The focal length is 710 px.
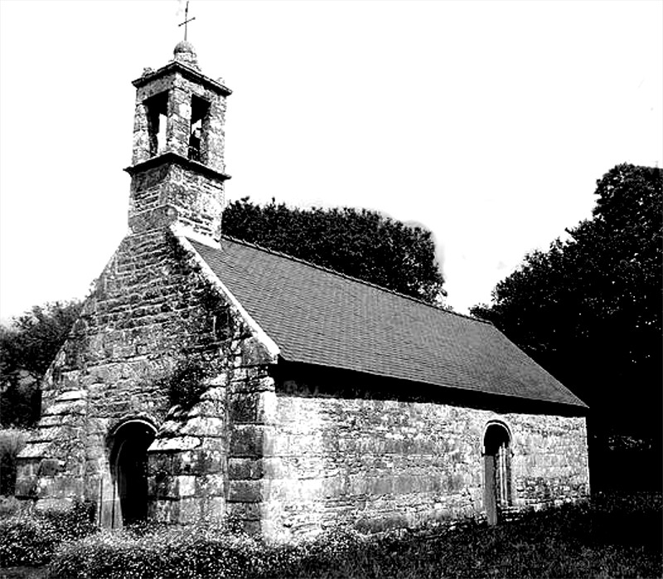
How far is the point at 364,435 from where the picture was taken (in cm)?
1341

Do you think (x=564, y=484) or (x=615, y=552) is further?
(x=564, y=484)

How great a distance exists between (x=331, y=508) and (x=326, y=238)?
23.1 m

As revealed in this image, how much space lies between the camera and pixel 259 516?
1132cm

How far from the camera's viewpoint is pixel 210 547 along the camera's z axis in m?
10.5

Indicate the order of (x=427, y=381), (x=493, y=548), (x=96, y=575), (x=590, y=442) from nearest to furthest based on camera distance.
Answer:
(x=96, y=575)
(x=493, y=548)
(x=427, y=381)
(x=590, y=442)

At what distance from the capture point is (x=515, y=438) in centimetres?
1831

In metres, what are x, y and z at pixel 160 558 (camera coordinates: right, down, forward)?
(-2.48, 3.90, 10.31)

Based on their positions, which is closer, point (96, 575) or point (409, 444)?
point (96, 575)

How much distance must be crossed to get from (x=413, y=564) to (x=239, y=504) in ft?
9.61

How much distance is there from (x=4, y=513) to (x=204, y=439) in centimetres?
697

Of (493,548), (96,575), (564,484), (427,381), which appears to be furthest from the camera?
(564,484)

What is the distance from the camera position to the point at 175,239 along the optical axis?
14.2m

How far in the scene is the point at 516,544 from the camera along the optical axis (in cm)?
1311

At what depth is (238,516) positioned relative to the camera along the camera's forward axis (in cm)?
1152

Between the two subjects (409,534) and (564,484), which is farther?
(564,484)

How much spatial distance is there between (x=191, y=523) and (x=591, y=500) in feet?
46.8

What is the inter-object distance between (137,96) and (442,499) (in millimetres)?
11100

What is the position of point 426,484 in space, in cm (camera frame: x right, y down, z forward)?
(198, 406, 1485)

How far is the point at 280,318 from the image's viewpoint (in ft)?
45.2

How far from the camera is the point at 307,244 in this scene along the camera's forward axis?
1358 inches

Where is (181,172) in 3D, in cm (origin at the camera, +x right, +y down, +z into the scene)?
(-319, -249, 1506)

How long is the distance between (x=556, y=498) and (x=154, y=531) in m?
12.6
